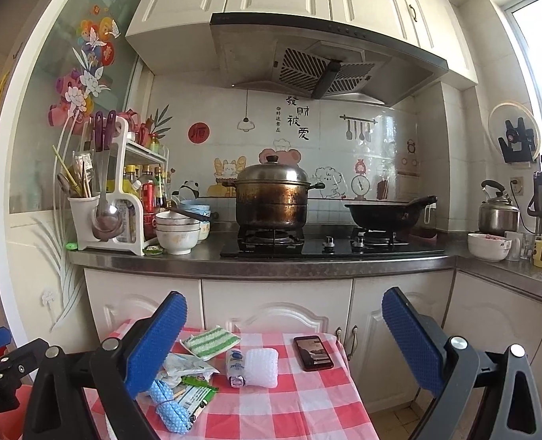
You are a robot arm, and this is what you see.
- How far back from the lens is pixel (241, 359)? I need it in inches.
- 17.1 in
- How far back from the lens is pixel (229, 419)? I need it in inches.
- 11.9 in
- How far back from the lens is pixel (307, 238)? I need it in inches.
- 38.1 in
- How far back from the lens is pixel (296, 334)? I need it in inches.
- 23.7 in
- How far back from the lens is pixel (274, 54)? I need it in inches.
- 31.5 in
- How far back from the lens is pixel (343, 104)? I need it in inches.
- 43.6 in
